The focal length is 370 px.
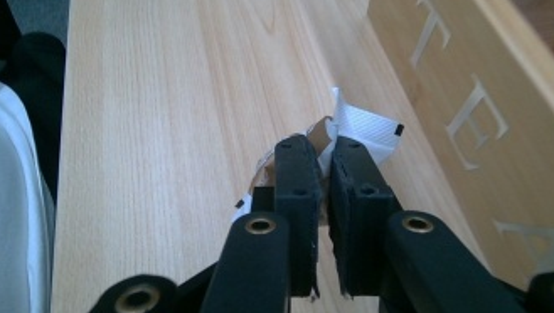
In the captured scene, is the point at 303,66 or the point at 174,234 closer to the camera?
the point at 174,234

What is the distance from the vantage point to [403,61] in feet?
0.65

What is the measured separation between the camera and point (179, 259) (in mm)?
163

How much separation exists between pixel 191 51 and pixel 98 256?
4.91 inches

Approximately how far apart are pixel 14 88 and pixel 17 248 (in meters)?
0.17

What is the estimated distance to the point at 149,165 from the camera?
185mm

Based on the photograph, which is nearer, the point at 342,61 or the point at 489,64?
the point at 489,64

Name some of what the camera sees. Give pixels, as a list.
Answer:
- tea sachet [361, 135]

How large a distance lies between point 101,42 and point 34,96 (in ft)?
0.33

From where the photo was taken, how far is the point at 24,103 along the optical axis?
285 millimetres

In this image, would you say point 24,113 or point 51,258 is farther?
point 24,113

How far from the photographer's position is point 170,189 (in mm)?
179

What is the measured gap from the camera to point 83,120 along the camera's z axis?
7.83 inches

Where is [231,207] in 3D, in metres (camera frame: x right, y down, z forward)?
(-0.021, 0.024, 0.174)

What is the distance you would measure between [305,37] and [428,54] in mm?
81

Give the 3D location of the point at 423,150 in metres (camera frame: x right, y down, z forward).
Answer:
(0.075, -0.003, 0.185)

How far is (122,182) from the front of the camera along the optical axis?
0.18m

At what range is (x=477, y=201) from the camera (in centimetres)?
15.6
